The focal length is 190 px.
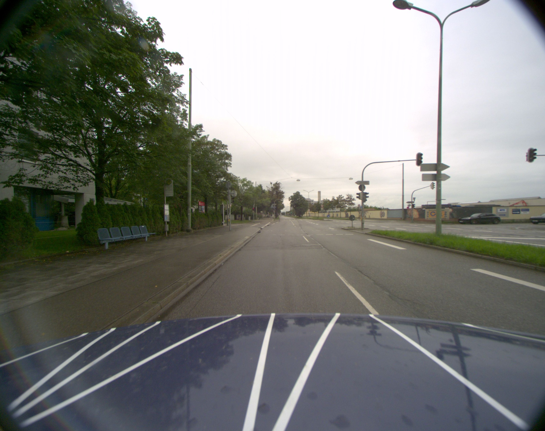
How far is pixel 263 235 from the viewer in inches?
615

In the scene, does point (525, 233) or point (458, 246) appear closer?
point (458, 246)

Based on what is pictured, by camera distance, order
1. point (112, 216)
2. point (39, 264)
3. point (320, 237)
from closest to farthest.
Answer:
point (39, 264) < point (112, 216) < point (320, 237)

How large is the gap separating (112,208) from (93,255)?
2.22 m

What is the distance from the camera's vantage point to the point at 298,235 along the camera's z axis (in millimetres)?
14341

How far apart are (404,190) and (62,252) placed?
152 ft

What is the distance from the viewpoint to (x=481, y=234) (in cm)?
1300

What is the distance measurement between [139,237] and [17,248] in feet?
13.3

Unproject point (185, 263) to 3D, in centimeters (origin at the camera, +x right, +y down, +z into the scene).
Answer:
(-292, 151, 635)

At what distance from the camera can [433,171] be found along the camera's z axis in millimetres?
8536

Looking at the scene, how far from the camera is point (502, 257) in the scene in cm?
538

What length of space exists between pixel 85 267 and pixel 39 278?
38.0 inches

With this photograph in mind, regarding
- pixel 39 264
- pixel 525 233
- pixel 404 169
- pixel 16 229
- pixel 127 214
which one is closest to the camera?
pixel 16 229

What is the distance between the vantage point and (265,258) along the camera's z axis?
742cm

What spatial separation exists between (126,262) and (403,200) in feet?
145

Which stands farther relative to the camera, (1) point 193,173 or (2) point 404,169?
(2) point 404,169

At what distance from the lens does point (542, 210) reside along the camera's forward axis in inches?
1180

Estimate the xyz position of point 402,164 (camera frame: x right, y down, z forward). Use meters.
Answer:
(25.69, -10.61, 38.03)

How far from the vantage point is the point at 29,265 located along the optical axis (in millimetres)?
5314

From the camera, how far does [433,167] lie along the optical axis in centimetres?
850

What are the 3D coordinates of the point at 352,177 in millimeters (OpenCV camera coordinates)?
(15773, -7898, 38128)

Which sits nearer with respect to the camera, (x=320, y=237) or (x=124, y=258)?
(x=124, y=258)

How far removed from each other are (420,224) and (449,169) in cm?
2273
